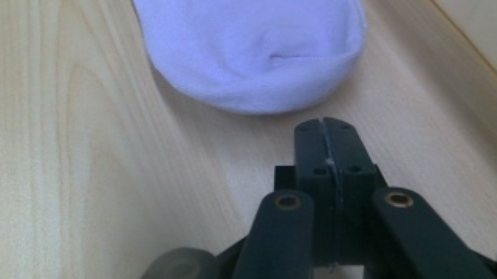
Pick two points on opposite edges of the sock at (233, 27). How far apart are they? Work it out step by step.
Physical span ≈ 8.4 cm
Endpoints: (143, 27), (364, 27)
Apparent span = 364 - 143 = 221 px
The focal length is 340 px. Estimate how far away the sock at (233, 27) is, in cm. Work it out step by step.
Depth = focal length * physical span / apparent span = 340 * 8.4 / 221 = 12.9 cm
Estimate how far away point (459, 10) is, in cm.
13.4
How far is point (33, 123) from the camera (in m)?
0.124
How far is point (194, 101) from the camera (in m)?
0.128
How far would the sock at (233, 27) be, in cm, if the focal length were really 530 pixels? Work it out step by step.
Depth = focal length * physical span / apparent span = 530 * 8.4 / 221 = 20.1 cm
